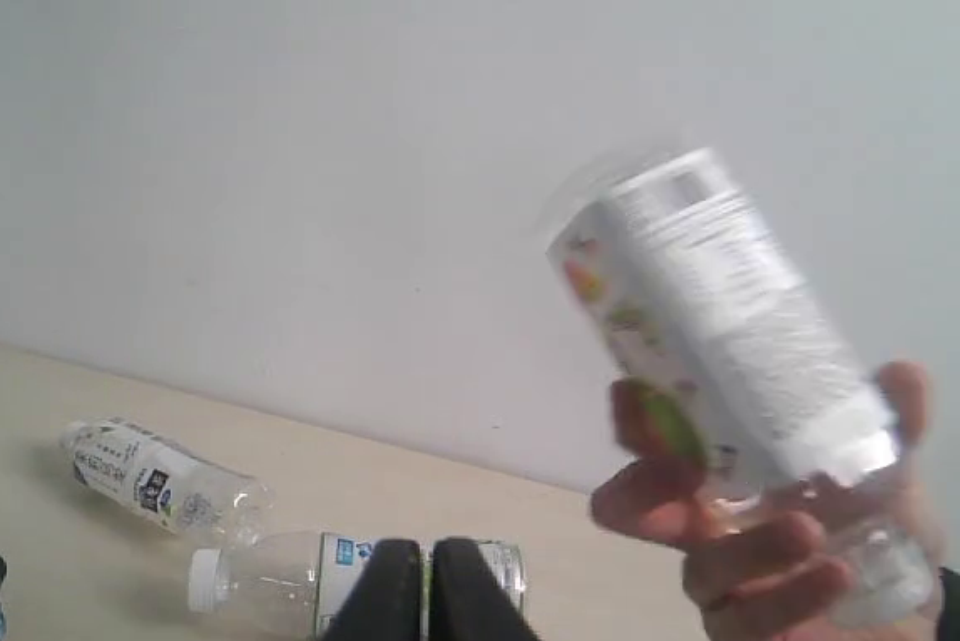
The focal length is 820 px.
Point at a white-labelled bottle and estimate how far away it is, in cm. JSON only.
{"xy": [208, 502], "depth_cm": 62.8}
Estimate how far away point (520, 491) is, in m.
0.773
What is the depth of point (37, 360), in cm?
91.4
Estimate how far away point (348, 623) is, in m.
0.091
